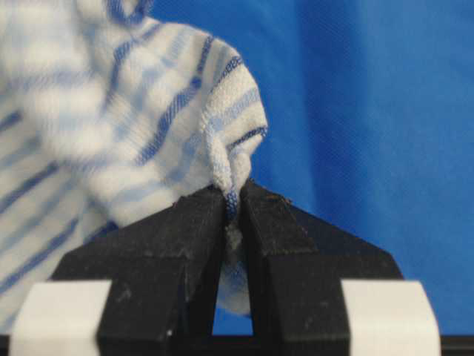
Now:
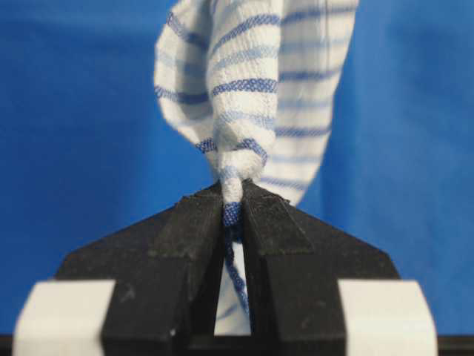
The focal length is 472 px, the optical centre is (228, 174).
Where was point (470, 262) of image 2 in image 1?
out of view
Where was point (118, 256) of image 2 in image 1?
on the gripper
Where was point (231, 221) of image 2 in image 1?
moved
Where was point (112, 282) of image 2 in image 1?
on the gripper
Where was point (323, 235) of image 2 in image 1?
on the gripper
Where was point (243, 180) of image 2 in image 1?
moved
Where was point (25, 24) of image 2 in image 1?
out of view
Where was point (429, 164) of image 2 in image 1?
out of view
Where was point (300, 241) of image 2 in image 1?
on the gripper
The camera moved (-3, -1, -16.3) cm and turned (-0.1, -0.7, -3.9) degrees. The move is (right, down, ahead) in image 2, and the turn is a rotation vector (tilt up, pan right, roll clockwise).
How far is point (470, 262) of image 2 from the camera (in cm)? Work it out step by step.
Same point in image 1: out of view, so can't triangulate
Estimated depth ≈ 39.8 cm
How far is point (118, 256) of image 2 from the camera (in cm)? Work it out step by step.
Same point in image 1: it moves with the camera, so can't triangulate
Estimated depth ≈ 9.2 cm
